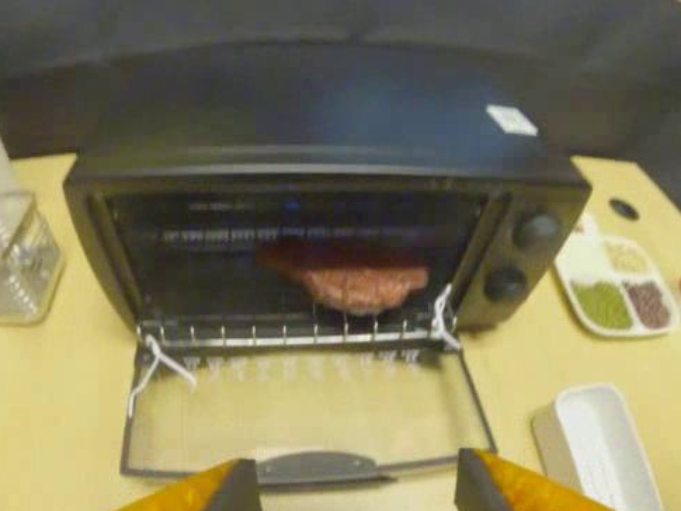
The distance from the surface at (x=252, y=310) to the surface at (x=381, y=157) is 18.0 cm.
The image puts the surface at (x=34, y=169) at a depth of 54.4 cm.
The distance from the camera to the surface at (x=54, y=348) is 35.1 cm.
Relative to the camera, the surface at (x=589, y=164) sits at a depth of 68.4 cm.
